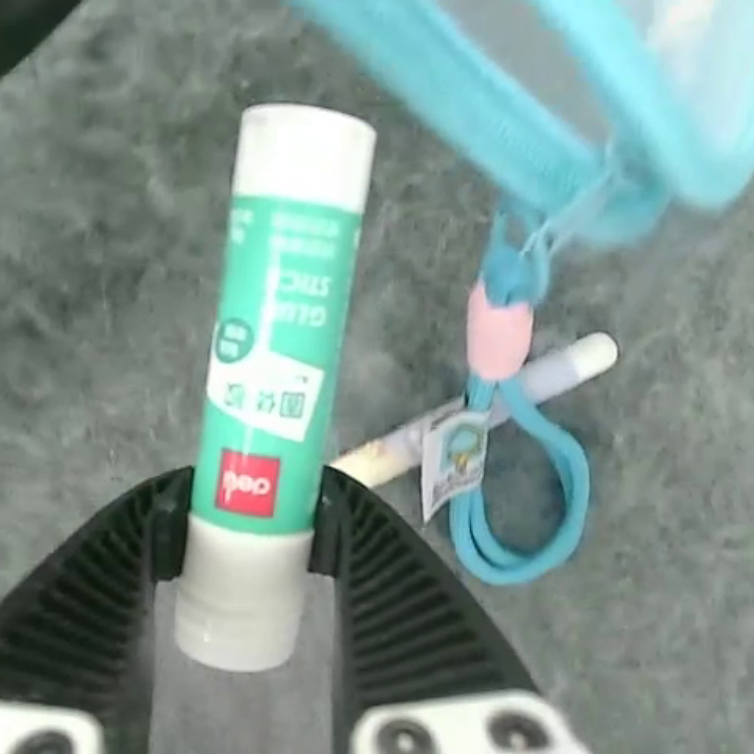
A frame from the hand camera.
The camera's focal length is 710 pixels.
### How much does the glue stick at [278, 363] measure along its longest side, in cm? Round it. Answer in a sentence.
The object referred to as the glue stick at [278, 363] is roughly 9 cm long.

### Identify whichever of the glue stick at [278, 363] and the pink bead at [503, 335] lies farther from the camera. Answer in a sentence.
Between the glue stick at [278, 363] and the pink bead at [503, 335], the more distant from the lens is the pink bead.

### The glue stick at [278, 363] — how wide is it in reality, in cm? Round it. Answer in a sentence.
A gripper closing on the glue stick at [278, 363] needs an opening of about 2 cm.

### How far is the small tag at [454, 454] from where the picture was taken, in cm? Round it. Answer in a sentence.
From where the picture was taken, the small tag at [454, 454] is about 22 cm away.

